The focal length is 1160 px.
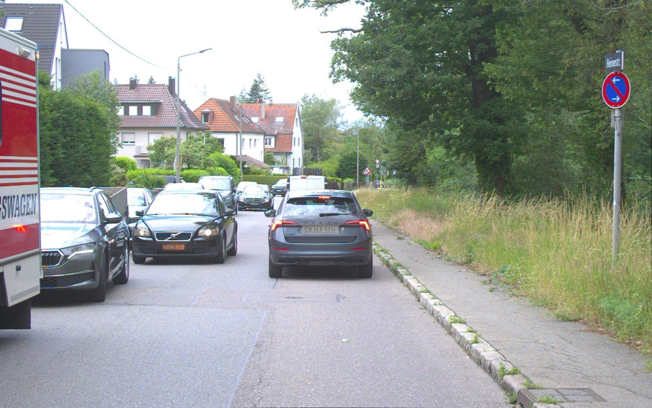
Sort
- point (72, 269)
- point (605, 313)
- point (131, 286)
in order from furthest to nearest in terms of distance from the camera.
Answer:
point (131, 286)
point (72, 269)
point (605, 313)

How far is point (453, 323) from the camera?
41.1 feet

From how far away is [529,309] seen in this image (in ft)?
45.3

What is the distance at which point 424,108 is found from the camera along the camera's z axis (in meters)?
35.6

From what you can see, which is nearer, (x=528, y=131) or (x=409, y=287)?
(x=409, y=287)

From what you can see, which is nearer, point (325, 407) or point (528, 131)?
point (325, 407)

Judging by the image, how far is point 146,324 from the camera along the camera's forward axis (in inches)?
496

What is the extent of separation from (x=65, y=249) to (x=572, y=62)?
14.8m

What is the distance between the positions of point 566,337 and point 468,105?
26.6m

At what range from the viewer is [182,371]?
9.60 meters

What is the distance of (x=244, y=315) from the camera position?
13.8 metres

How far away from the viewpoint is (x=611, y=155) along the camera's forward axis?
2563 centimetres

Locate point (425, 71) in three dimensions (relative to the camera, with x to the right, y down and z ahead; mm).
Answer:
(2957, -3697, 33735)

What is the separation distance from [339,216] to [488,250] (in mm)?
3354

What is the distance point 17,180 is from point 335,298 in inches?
261

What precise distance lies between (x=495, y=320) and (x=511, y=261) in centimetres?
551

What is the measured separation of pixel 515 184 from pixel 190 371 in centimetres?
2727

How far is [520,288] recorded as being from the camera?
49.9 ft

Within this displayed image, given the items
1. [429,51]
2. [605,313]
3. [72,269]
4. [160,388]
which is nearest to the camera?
[160,388]

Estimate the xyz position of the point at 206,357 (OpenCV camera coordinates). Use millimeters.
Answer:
(-1038, 1394, 10344)

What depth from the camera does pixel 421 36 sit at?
3403 cm

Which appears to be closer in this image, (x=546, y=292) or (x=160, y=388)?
(x=160, y=388)

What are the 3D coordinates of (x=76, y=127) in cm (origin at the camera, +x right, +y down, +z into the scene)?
(-784, -228, 3696)
